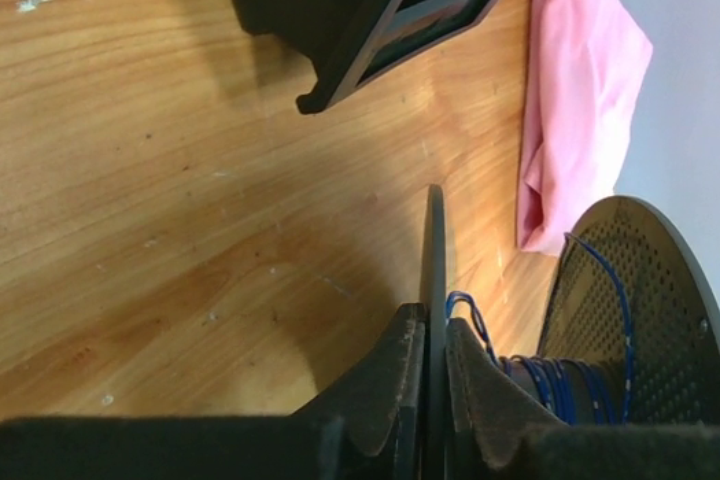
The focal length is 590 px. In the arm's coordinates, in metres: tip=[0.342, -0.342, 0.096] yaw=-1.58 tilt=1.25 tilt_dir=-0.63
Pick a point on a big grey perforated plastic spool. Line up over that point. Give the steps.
Big grey perforated plastic spool: pixel (687, 387)
Spot straight below the gripper: (212, 306)
Offset right in the picture ≈ 0.022 m
Offset up in the picture ≈ -0.012 m
Picture right, in the arm's axes = (cos(yaw), sin(yaw)) = (cos(-1.58), sin(-1.58)) = (-0.009, -1.000)
Picture up, in the arm's axes = (-sin(yaw), cos(yaw)) = (1.000, -0.009)
Move = offset right × picture right + offset up × picture up = 0.022 × (-0.009, -1.000) + (-0.012) × (1.000, -0.009) = (-0.012, -0.022) m
Target = tip + move = (0.342, -0.342) + (-0.012, -0.022) = (0.330, -0.364) m
Length of the move = √((-0.012)² + (-0.022)²) = 0.025 m
Already lined up (within 0.02 m)? 0.025 ≥ 0.02, so no
